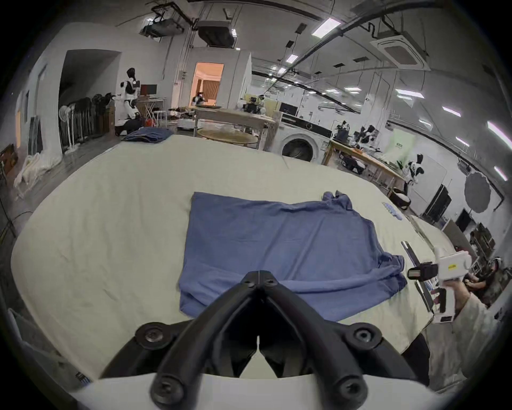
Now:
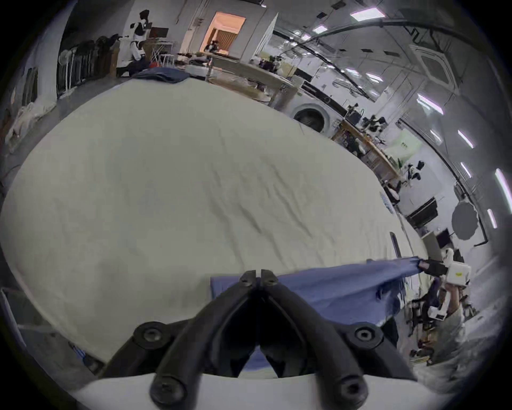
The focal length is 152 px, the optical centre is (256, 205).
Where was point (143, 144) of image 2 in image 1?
[125, 206]
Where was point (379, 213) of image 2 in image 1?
[386, 225]
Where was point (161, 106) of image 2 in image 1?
[143, 167]
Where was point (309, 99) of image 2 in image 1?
[292, 130]
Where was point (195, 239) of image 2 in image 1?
[162, 290]
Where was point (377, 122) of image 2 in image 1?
[367, 132]
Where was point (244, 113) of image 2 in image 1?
[223, 160]
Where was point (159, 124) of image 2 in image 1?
[140, 186]
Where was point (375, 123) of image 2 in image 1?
[366, 134]
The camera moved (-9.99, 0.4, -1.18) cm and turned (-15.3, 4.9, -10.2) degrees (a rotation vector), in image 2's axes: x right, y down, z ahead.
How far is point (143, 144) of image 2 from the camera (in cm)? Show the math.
Match in image 1: (125, 206)
Lens distortion: too large to triangulate
Depth ≈ 26.6 cm
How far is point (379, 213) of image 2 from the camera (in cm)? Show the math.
Match in image 1: (386, 225)
Lens distortion: too large to triangulate
Depth ≈ 68.3 cm
